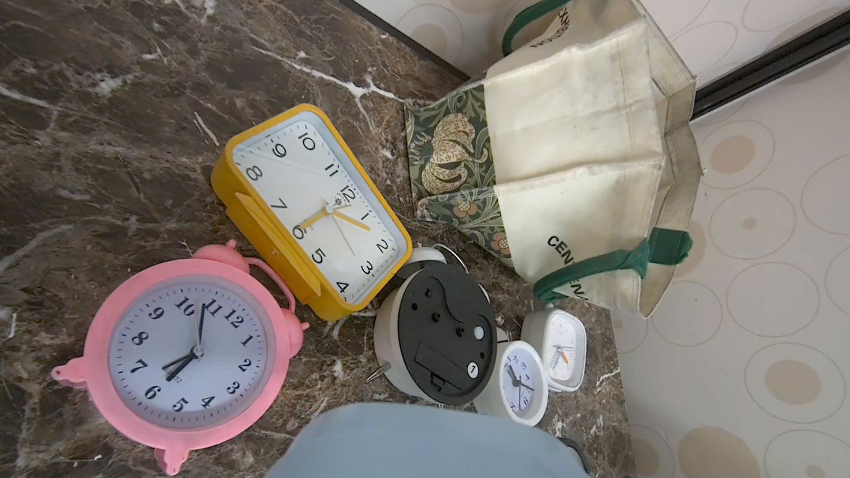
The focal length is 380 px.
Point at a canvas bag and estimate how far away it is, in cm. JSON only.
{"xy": [555, 158], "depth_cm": 35.5}
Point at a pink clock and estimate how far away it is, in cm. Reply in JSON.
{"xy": [192, 338], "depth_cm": 23.2}
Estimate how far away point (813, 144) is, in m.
0.539
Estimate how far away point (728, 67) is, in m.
0.592
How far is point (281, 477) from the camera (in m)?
0.082
